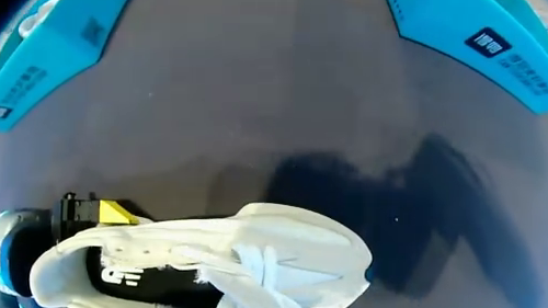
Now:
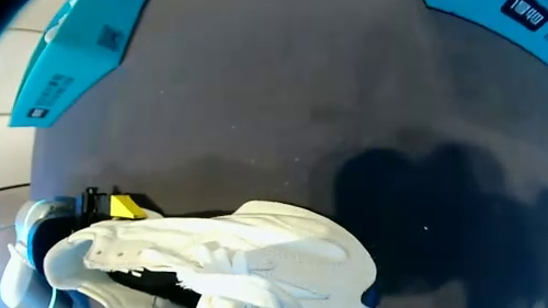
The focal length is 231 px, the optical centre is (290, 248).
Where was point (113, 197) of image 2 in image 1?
[102, 202]
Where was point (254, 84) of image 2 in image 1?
[252, 92]
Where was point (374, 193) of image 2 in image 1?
[361, 194]
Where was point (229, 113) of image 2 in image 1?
[226, 118]
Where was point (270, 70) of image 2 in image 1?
[267, 80]
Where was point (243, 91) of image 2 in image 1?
[241, 97]
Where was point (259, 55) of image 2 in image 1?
[256, 63]
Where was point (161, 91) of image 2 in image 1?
[148, 90]
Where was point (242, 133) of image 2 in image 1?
[240, 138]
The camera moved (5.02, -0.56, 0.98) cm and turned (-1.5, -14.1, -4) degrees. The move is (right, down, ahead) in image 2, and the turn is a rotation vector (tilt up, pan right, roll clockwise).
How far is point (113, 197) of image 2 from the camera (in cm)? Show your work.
Same point in image 1: (102, 202)
Lens distortion: too large to triangulate
Depth by eye ≈ 17.7 cm
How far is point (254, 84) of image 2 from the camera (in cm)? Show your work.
Same point in image 1: (252, 92)
Lens distortion: too large to triangulate
Depth by eye ≈ 16.6 cm
